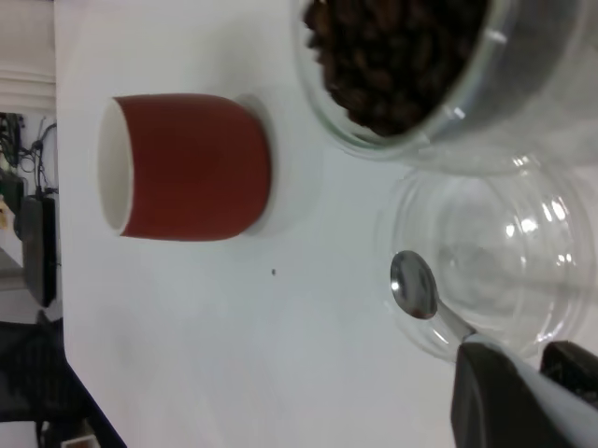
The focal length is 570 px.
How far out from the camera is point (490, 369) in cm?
10.9

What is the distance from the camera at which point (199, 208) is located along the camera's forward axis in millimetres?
331

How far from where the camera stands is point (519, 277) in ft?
0.700

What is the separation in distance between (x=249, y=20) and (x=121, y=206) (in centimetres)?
14.5

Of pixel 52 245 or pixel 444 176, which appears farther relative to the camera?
pixel 52 245

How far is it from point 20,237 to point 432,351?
67.59 inches

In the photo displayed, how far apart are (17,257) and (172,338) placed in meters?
1.733

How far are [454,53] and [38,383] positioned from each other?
99.17 inches

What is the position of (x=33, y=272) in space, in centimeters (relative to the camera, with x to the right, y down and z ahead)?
(-67.7, 11.1, 149.0)

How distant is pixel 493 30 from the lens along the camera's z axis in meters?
0.121

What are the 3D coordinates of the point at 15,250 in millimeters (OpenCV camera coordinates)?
(-1003, 77, 2068)

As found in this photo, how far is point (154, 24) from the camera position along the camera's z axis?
1.685ft

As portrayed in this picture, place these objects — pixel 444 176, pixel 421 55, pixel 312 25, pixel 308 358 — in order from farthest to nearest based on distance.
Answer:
1. pixel 308 358
2. pixel 444 176
3. pixel 312 25
4. pixel 421 55

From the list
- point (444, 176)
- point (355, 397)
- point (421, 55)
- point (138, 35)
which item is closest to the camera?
point (421, 55)

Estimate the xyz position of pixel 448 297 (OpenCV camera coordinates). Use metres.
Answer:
(0.066, 0.029, 0.243)

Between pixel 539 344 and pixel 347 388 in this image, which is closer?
pixel 539 344

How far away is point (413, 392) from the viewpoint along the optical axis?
267 mm

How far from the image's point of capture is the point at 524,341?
0.703ft

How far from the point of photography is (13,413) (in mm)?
2306

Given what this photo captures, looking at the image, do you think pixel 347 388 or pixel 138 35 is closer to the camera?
pixel 347 388

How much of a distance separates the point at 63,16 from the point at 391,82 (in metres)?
0.801

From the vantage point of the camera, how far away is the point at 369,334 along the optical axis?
0.289m

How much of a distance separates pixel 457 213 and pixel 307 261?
11.5cm
